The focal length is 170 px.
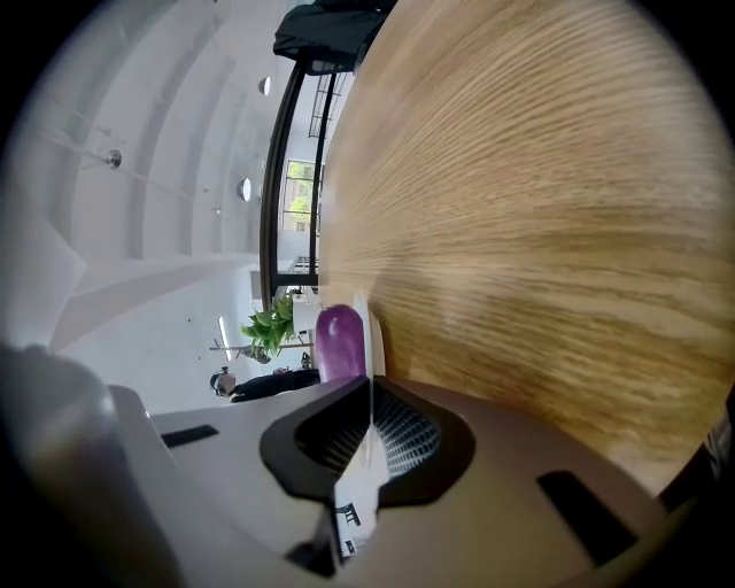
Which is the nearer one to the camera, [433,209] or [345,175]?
[433,209]

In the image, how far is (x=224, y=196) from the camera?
3.489m

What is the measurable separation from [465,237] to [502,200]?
22 mm

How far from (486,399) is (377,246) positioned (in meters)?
0.139

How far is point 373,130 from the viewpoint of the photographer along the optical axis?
0.157 meters

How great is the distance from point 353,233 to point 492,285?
7.80 inches

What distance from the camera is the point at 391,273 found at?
13.5cm

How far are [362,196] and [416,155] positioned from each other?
4.23 inches

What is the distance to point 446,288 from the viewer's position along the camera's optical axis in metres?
0.082

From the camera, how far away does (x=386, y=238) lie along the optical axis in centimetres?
14.0

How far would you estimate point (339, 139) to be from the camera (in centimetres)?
34.8

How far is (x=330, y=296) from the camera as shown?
41.7 cm

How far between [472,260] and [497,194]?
0.093ft

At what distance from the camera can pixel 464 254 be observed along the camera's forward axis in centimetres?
7.1

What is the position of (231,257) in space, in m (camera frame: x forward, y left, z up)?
(3.774, 3.637, 0.895)

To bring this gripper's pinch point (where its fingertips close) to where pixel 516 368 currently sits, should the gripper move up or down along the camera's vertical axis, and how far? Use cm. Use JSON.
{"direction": "up", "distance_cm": 2.6}

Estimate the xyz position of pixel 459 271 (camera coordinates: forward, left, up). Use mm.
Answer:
(74, -41, 9)

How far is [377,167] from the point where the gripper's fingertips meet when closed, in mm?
184

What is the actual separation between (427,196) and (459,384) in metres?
0.101

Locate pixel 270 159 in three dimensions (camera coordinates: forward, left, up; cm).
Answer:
(57.9, 43.4, 57.6)

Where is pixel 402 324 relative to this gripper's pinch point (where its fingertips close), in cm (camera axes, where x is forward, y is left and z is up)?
(1.4, -2.9, 3.0)

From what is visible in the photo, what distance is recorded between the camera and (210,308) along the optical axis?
3.552m

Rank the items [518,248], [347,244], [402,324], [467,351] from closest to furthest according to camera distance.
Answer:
1. [518,248]
2. [467,351]
3. [402,324]
4. [347,244]

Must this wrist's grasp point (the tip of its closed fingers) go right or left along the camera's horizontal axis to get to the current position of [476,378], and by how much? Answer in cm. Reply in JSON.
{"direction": "right", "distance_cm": 5.5}

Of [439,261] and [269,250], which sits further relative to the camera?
[269,250]

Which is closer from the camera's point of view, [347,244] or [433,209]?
[433,209]

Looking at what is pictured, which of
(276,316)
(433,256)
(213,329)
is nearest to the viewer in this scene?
(433,256)
